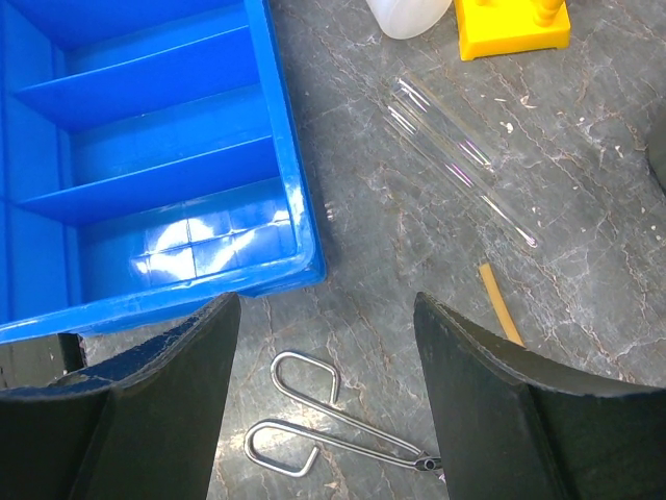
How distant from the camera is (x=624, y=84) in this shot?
0.966ft

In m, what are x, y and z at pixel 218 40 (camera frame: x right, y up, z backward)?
(-0.076, 0.141, -0.271)

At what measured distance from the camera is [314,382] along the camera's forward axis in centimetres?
27.6

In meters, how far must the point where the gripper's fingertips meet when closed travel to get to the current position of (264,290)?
0.142

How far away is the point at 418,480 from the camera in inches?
10.10

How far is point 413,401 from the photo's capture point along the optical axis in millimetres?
267

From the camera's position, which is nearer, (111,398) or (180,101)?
(111,398)

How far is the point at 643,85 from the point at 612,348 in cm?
19.1

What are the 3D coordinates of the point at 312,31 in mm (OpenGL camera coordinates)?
(-15, 181, -334)

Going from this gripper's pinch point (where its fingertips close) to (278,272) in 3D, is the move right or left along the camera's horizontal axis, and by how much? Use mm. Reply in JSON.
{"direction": "left", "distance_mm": 25}

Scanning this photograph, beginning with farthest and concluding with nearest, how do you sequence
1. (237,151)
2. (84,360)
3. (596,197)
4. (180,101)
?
(180,101) → (84,360) → (596,197) → (237,151)

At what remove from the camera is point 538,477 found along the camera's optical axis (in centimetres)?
6.6

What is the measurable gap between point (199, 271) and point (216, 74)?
0.485ft

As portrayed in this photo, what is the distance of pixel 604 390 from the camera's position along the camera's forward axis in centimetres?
6.3

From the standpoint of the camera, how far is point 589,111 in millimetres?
293

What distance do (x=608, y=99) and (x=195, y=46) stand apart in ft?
0.970

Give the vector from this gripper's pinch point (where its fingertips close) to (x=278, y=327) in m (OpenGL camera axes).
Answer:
(-0.035, -0.033, -0.138)

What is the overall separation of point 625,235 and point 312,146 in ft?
0.750

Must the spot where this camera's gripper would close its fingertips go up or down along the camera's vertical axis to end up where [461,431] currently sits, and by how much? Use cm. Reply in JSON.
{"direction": "down", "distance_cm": 2.3}

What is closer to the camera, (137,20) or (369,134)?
(369,134)

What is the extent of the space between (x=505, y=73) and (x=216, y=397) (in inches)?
12.08

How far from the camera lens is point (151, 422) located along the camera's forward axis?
0.077 metres

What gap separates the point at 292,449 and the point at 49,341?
0.200 meters

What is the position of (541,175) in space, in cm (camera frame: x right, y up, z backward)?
(15.0, 5.4, -28.8)

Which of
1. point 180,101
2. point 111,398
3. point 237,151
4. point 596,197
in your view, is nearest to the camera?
point 111,398

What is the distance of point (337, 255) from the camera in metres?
0.293

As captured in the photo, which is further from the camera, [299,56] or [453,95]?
[299,56]
